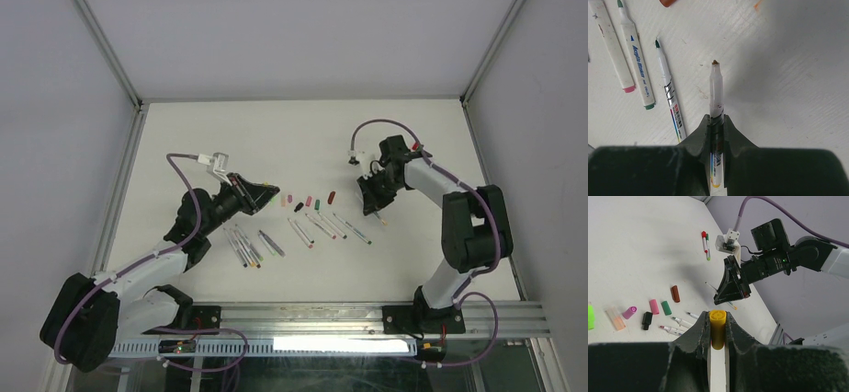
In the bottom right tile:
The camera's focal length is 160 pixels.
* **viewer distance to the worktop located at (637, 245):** 0.365 m
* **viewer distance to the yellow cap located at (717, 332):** 0.116 m
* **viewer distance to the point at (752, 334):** 0.559 m
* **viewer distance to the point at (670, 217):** 0.513 m
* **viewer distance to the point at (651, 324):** 0.305 m
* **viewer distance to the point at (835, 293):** 0.650 m
